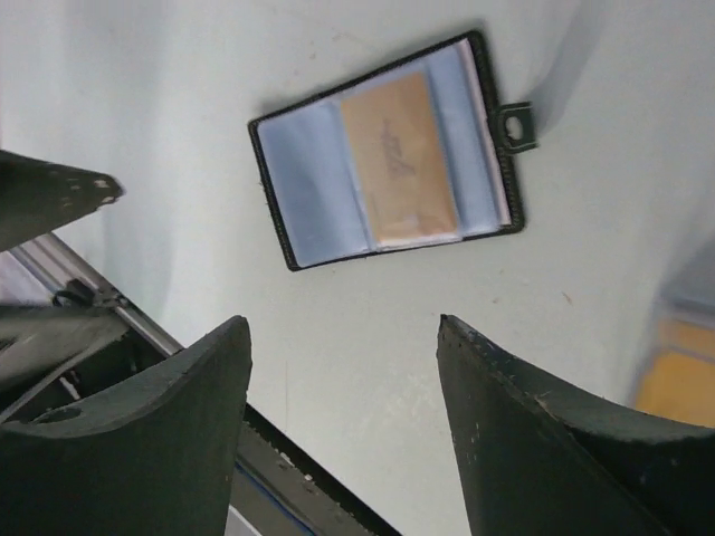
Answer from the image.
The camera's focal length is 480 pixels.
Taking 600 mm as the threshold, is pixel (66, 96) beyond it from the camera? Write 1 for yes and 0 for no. 0
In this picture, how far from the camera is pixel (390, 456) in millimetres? Close to 357 mm.
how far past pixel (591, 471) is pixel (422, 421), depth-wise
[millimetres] I'd say 274 mm.
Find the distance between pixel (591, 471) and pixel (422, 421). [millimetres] roughly 286 mm
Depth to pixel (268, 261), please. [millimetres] Somewhere near 358 mm.
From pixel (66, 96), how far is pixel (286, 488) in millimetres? 405 mm or so.
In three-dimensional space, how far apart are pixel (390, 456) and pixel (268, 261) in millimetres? Close to 171 mm.
